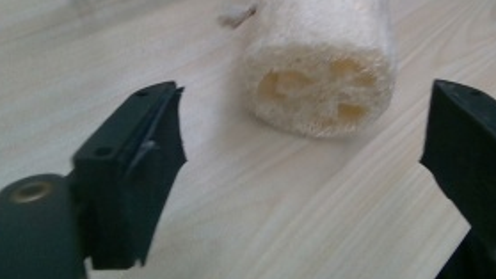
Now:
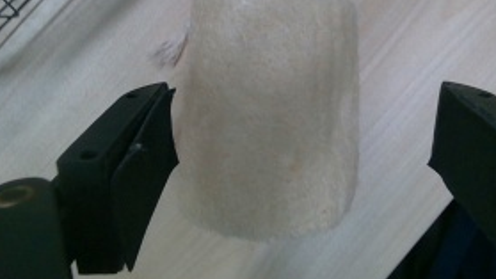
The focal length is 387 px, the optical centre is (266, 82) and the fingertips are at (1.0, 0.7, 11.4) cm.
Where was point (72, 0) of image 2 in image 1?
out of view
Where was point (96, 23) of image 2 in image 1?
out of view
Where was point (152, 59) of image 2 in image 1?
[218, 18]
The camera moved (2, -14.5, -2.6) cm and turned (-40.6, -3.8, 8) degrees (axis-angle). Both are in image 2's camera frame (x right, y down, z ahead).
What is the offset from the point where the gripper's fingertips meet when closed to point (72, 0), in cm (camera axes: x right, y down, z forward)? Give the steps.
In image 1: out of view, so can't triangulate
Depth by eye ≈ 15.2 cm
Right of the camera = (x - centre x) × depth / focal length = (72 - 266) × 15.2 / 387 = -7.6 cm
Down from the camera = (y - centre y) × depth / focal length = (0 - 82) × 15.2 / 387 = -3.2 cm
From the fingertips = (right, down, depth) - fingertips = (-7.6, -3.2, 15.2) - (1.0, 0.7, 11.4) = (-8.6, -3.9, 3.8) cm
Would closing now pinch that exact spot? no
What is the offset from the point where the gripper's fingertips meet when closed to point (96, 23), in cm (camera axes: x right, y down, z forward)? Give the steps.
In image 1: out of view, so can't triangulate
Depth by eye ≈ 15.5 cm
Right of the camera = (x - centre x) × depth / focal length = (96 - 266) × 15.5 / 387 = -6.8 cm
Down from the camera = (y - centre y) × depth / focal length = (23 - 82) × 15.5 / 387 = -2.4 cm
From the fingertips = (right, down, depth) - fingertips = (-6.8, -2.4, 15.5) - (1.0, 0.7, 11.4) = (-7.8, -3.1, 4.1) cm
Would closing now pinch that exact spot? no
